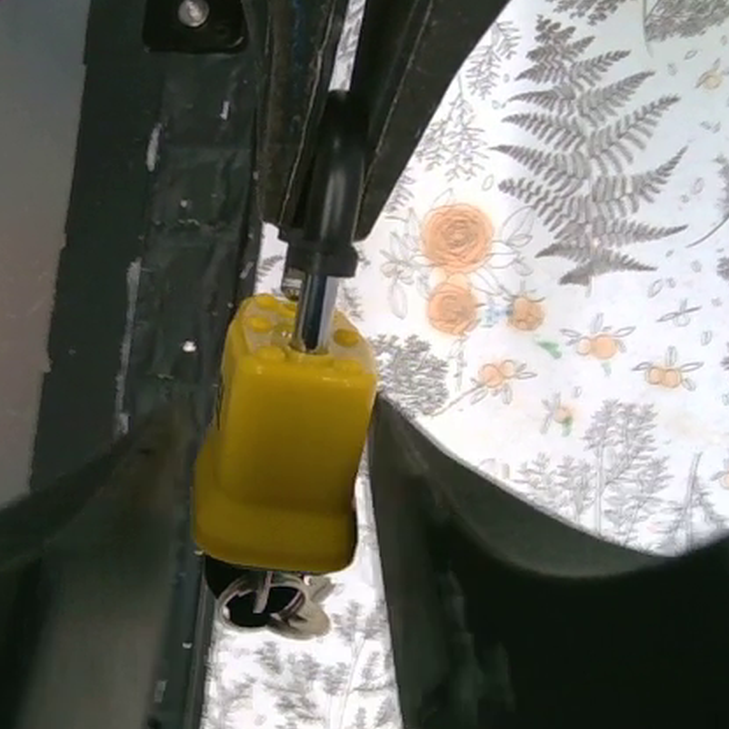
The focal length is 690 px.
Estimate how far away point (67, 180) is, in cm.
45.1
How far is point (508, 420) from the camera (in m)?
0.376
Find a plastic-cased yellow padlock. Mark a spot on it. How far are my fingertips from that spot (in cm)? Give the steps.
Where the fingertips would meet: pixel (275, 414), depth ≈ 14.9 cm
Plastic-cased yellow padlock: pixel (287, 440), depth ≈ 10.9 cm
Forward = object depth - fingertip depth = 10.9 - 14.9 = -4.0 cm
Right of the fingertips ≈ 0.2 cm
Down from the fingertips ≈ -0.1 cm
Total distance = √(forward² + right² + down²) = √((-4.0)² + 0.2² + (-0.1)²) = 4.0 cm
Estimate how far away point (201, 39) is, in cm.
43.6
